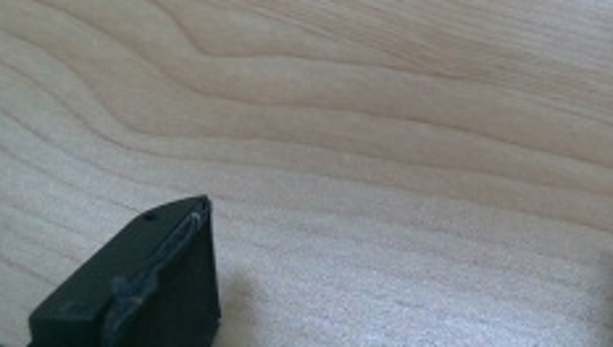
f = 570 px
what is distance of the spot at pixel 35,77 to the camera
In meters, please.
Approximately 0.14 m.
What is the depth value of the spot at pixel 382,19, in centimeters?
Maybe 14 cm.
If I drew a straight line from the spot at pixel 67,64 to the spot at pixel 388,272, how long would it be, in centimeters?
Roughly 9 cm.
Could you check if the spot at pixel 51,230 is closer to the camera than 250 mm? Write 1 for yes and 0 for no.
1
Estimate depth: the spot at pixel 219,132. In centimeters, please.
The depth is 13 cm.
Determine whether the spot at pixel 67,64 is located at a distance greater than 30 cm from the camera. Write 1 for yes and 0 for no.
0
